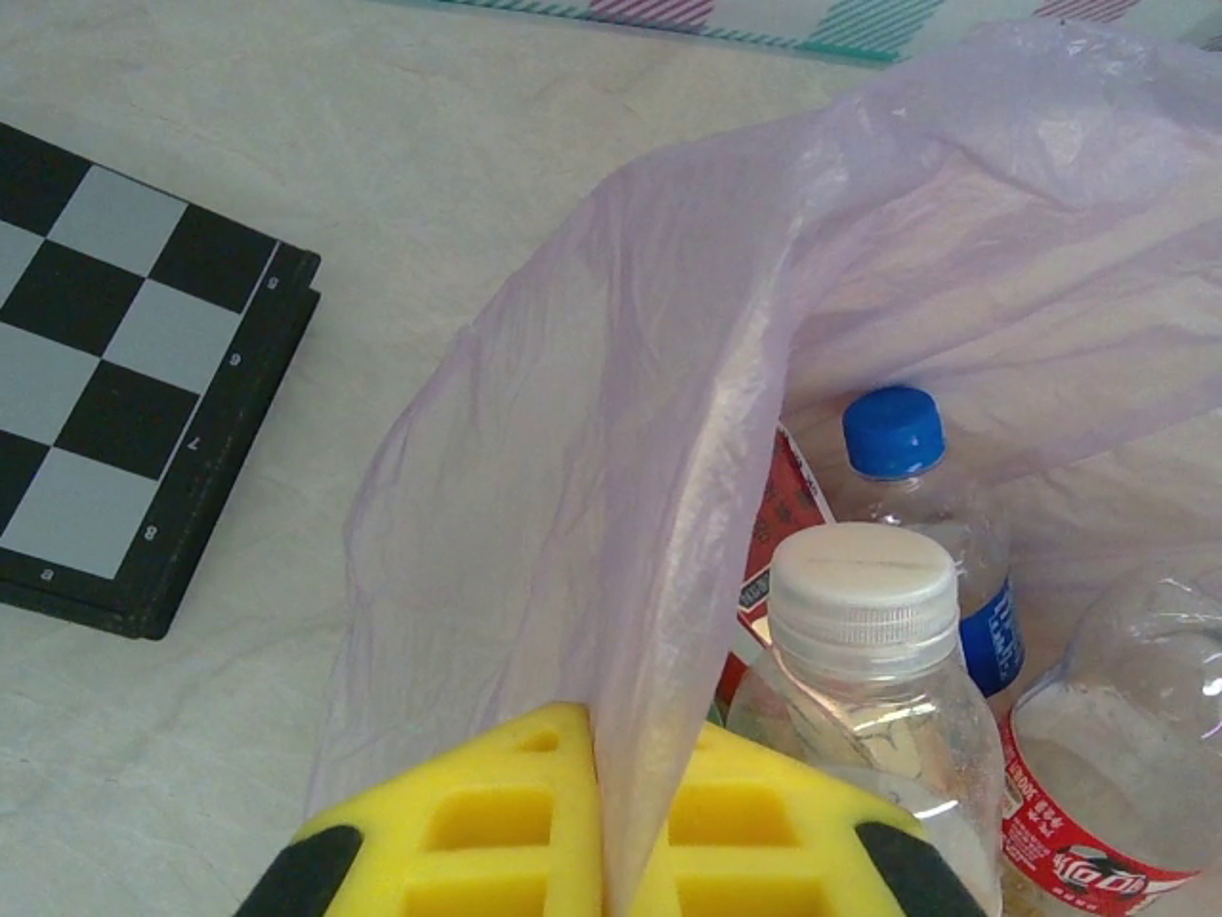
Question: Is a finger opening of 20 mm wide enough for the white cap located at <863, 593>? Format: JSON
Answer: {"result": false}

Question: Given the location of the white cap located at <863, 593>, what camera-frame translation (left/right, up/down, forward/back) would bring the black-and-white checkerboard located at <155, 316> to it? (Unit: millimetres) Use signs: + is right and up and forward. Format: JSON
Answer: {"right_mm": 243, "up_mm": -89, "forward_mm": -154}

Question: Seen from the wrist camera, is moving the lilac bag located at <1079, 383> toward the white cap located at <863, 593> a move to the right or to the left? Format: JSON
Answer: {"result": "left"}

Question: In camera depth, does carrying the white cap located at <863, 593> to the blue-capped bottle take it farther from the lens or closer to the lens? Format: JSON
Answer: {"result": "farther"}

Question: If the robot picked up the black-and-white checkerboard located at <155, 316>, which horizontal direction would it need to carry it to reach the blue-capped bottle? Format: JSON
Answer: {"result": "right"}

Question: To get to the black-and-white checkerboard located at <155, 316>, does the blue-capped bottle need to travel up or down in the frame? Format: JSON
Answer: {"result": "up"}

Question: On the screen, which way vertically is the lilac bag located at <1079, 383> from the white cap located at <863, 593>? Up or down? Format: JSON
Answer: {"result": "up"}

